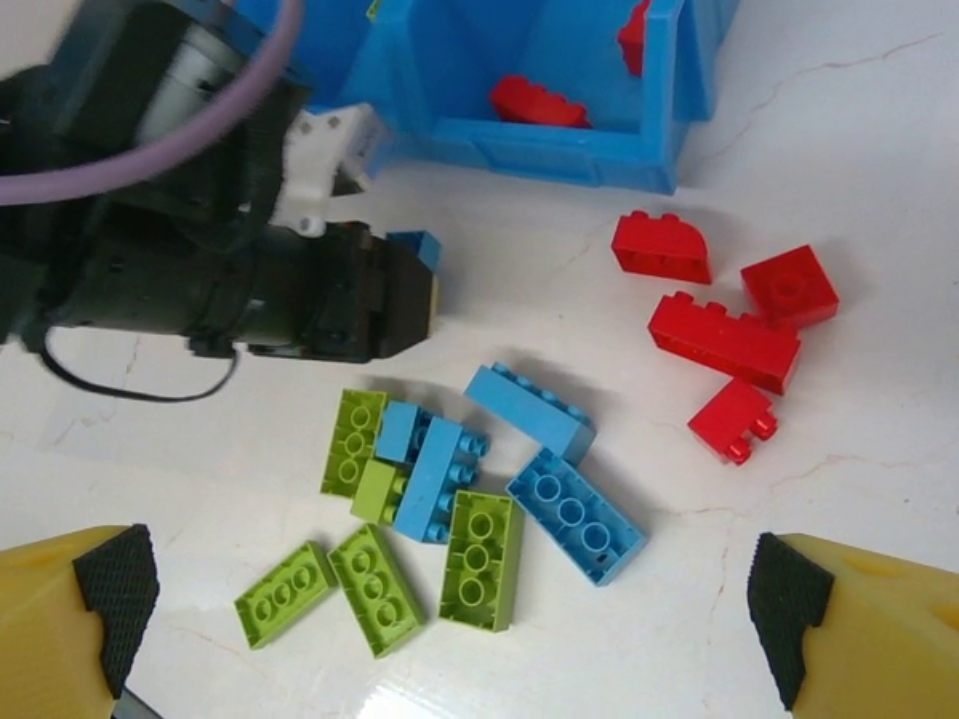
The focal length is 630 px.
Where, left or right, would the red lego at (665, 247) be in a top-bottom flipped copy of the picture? right
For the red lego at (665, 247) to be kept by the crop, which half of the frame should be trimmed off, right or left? left
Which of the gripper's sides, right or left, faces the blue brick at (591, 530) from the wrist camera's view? right
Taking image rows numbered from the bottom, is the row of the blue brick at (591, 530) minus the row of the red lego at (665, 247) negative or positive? negative
